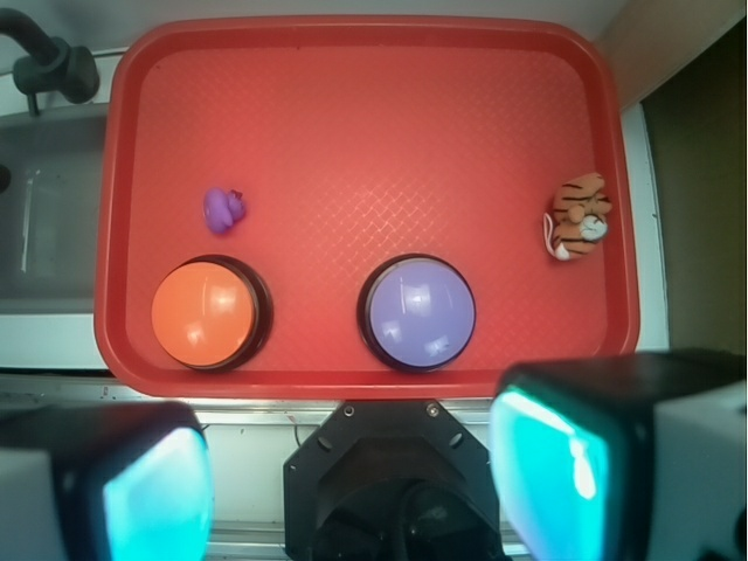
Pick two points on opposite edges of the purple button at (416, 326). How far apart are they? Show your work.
Actual size ~ 7.8 cm
Edges: (416, 255), (416, 371)
Size in pixels = 371 - 255 = 116 px
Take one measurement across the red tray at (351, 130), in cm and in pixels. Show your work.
Actual size ~ 40.1 cm
Edges: (101, 208), (629, 208)
Size in pixels = 629 - 101 = 528 px
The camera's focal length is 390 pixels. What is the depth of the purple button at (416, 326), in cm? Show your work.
Depth = focal length * actual size / size in pixels = 390 * 7.8 / 116 = 26.2 cm
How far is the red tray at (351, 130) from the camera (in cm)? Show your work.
Depth = focal length * actual size / size in pixels = 390 * 40.1 / 528 = 29.6 cm
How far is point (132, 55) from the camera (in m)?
0.289
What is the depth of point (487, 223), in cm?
29.5
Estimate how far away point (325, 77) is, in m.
0.302
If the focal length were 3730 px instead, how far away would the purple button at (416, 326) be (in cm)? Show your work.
Depth = focal length * actual size / size in pixels = 3730 * 7.8 / 116 = 250.8 cm
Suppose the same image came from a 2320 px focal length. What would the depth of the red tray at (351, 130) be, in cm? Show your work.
Depth = focal length * actual size / size in pixels = 2320 * 40.1 / 528 = 176.2 cm
